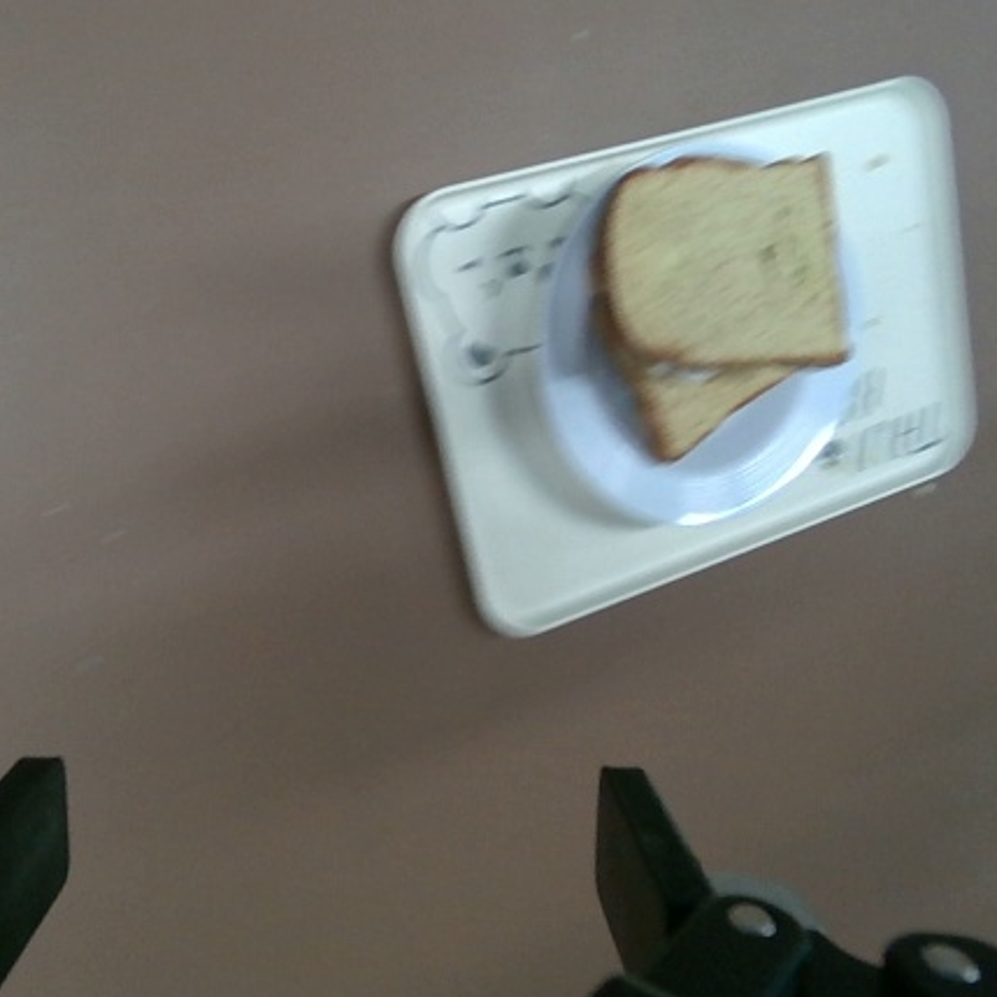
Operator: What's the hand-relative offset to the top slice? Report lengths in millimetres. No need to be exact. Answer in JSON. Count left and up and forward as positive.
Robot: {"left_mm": -179, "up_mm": 152, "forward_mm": 316}
